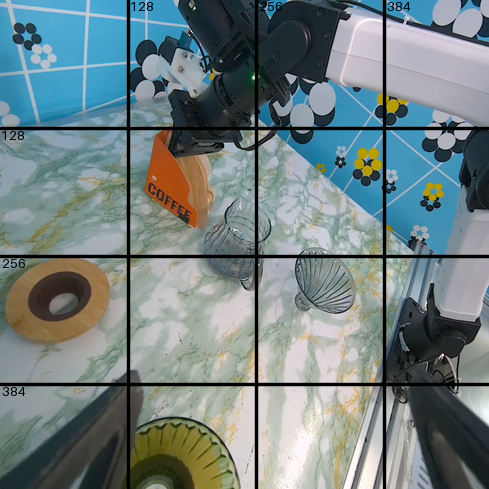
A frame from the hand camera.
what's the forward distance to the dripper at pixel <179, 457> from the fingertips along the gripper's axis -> I'd say 0.06 m.
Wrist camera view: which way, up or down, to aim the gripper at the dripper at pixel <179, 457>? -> In the picture, down.
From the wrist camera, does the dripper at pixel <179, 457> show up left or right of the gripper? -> The dripper at pixel <179, 457>? left.
